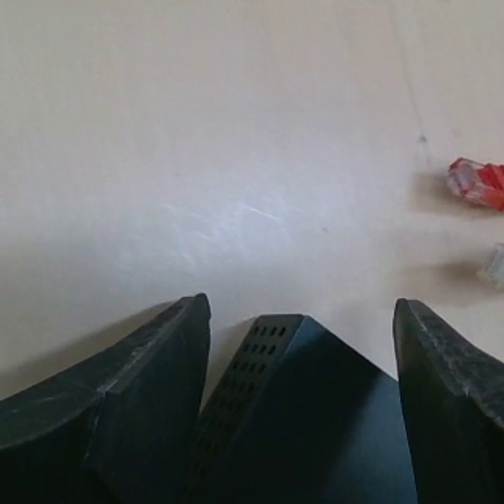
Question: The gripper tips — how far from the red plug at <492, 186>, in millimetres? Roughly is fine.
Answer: 83 mm

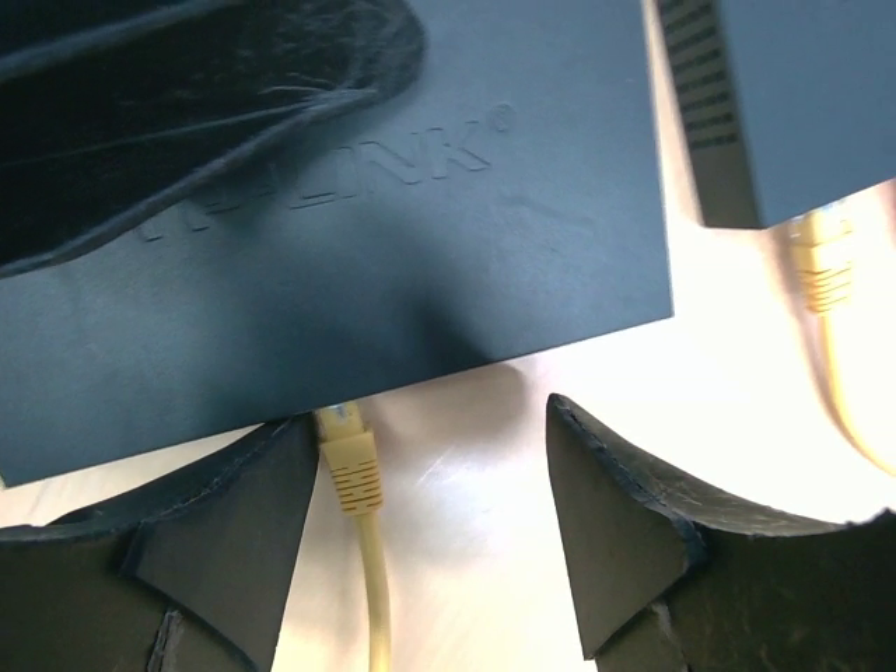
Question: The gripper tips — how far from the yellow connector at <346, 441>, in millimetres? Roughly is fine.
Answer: 24 mm

